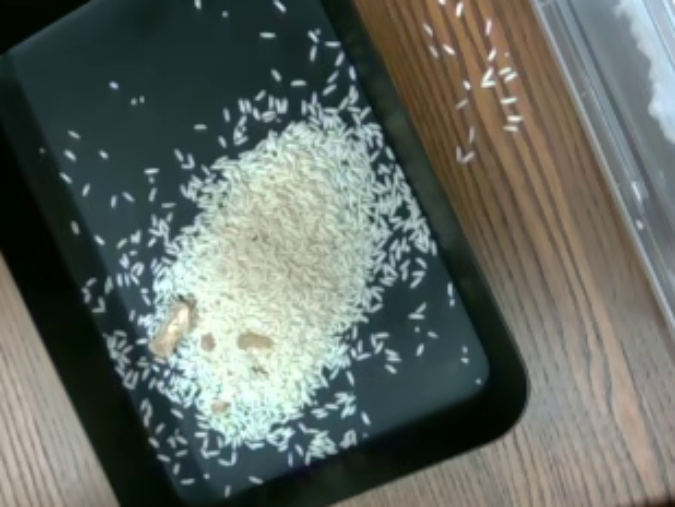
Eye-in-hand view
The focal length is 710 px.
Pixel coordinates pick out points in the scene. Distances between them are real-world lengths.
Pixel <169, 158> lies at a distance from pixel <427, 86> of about 0.124 m.
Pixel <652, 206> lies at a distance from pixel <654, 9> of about 0.110 m.
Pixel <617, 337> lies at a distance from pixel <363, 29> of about 0.179 m.
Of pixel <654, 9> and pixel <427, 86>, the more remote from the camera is pixel <427, 86>.
